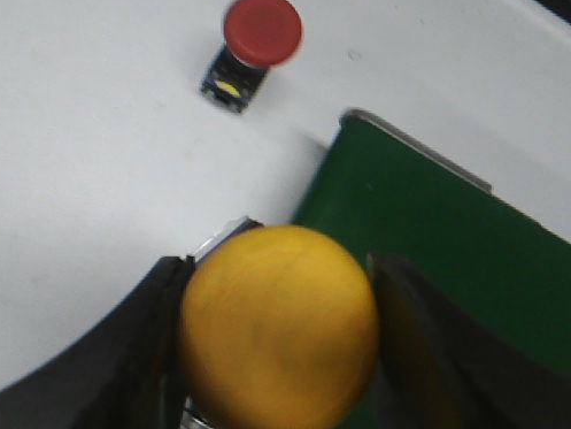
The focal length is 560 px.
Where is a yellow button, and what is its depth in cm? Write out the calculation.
Location: (280, 347)
Edges: (179, 335), (377, 335)
Size in pixels = 377 - 179 = 198 px
Real size ≈ 3.6 cm
Distance = focal length × real size / size in pixels = 560 × 3.6 / 198 = 10.2 cm
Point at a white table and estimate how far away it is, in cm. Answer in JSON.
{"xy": [59, 143], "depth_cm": 29.8}
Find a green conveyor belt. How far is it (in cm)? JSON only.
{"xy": [461, 260], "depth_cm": 26.6}
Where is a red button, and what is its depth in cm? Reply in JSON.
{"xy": [254, 43], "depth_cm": 25.7}
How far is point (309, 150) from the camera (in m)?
0.33
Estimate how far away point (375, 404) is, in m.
0.11
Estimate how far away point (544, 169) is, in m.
0.37
